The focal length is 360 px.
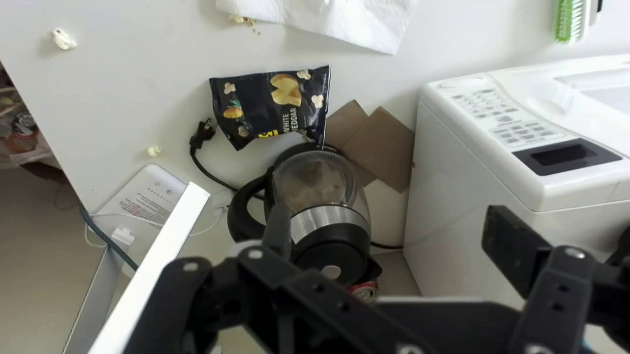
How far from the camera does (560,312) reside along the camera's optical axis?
0.083 m

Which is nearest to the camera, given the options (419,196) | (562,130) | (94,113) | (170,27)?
(562,130)

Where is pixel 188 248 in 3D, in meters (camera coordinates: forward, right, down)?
(0.707, -0.252, 0.136)

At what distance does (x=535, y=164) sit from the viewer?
1.172ft

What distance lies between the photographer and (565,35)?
1.756 ft

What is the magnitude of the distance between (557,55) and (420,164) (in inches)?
10.88

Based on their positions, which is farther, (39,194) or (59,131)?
(39,194)

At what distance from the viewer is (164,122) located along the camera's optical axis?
56.2 cm

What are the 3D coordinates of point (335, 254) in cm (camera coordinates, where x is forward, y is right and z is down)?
(45.8, 2.4, 9.7)

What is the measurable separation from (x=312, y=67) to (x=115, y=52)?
0.898 ft

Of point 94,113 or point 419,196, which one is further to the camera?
point 419,196

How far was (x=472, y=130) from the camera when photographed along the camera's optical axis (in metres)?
0.436

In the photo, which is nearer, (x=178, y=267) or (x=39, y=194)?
(x=178, y=267)

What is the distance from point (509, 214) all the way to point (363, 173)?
1.717 ft

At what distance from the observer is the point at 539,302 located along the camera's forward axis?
8.6 centimetres

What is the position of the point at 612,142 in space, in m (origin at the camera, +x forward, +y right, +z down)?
(0.369, 0.301, -0.037)

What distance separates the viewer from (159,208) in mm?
635

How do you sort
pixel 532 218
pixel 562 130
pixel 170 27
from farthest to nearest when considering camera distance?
pixel 170 27
pixel 562 130
pixel 532 218

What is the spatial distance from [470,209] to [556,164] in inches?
4.89

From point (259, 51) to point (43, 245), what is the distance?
782 millimetres

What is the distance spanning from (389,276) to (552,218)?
1.439 ft

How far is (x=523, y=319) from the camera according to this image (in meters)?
0.078

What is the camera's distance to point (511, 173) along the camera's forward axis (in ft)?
1.201
